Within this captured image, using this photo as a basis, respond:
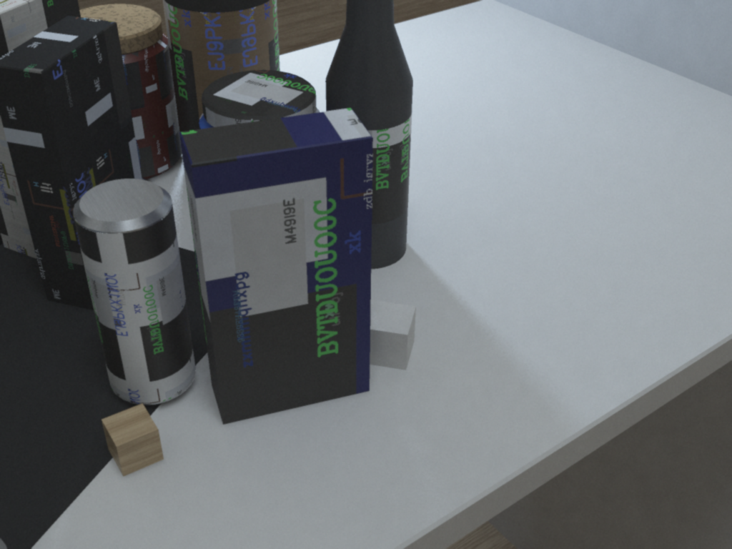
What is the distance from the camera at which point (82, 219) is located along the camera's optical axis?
18.82 inches

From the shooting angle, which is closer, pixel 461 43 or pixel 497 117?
pixel 497 117

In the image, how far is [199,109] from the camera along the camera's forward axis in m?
0.718

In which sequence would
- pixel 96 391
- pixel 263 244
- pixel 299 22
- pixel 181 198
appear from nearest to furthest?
pixel 263 244
pixel 96 391
pixel 181 198
pixel 299 22

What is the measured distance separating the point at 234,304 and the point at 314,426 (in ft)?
0.323

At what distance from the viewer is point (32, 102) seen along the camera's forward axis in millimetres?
536

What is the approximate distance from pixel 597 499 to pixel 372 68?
0.953 meters

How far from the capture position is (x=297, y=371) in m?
0.534

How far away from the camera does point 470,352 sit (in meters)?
0.596

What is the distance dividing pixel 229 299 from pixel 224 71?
0.888 feet

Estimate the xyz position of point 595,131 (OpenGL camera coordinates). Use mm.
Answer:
(218, 137, -855)

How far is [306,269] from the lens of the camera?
1.618ft

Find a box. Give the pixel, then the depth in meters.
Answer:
[66, 138], 0.557 meters

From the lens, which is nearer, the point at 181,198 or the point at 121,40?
the point at 121,40

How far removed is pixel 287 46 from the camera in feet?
11.202

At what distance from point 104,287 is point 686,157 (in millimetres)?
551

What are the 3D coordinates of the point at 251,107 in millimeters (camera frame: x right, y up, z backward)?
(-74, 109, -584)

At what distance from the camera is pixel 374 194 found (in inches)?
24.89
